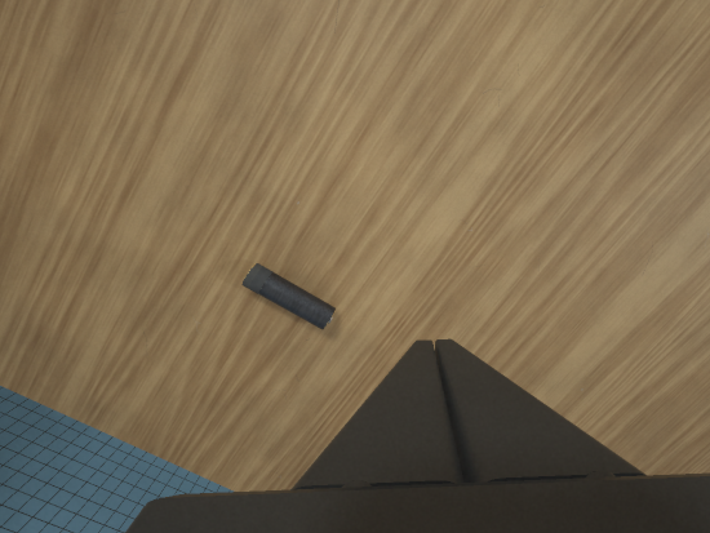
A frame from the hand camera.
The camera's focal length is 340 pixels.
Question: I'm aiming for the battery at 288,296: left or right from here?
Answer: Left.

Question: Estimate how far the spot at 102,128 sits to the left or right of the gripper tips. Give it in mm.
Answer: Left by 157 mm.

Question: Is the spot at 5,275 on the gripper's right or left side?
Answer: Left.

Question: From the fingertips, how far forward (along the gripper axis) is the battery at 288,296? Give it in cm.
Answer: About 7.4 cm.

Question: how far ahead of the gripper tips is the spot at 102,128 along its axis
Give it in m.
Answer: About 0.085 m.

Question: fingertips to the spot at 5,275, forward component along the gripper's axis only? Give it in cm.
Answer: About 8.5 cm.

